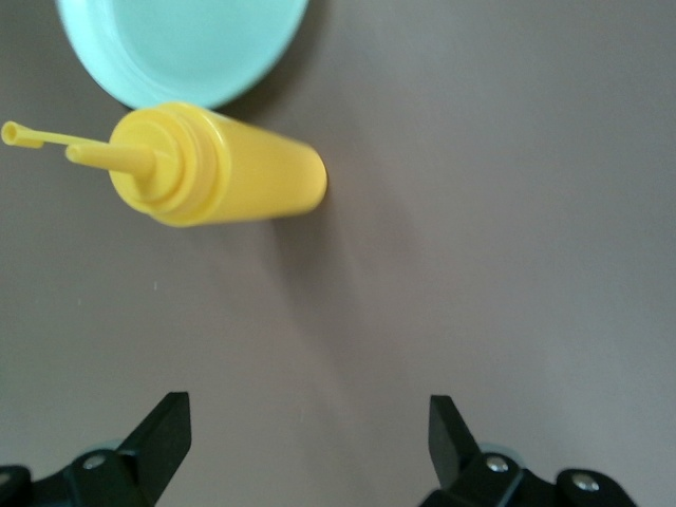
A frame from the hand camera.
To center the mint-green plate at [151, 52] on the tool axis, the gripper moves 12.9 cm left and 19.4 cm up.
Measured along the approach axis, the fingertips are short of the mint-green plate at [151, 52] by 16.5 cm.
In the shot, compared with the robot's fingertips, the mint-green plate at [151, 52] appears higher.
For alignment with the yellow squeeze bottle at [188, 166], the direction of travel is left.
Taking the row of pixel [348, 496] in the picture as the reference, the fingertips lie above it.
